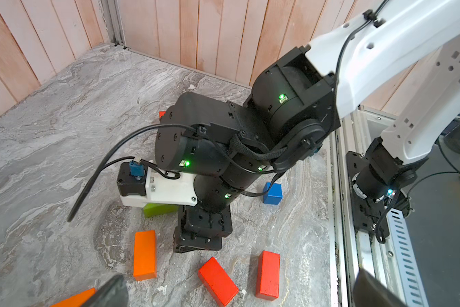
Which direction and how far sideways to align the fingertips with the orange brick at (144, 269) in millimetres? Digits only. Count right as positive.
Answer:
-134
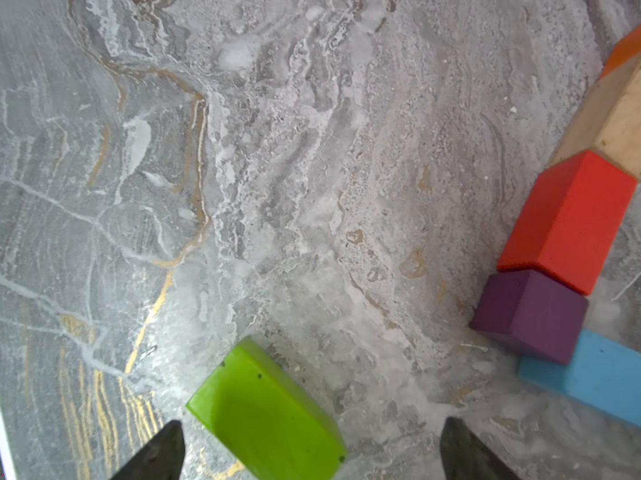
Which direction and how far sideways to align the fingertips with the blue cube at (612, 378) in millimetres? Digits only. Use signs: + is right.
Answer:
+125
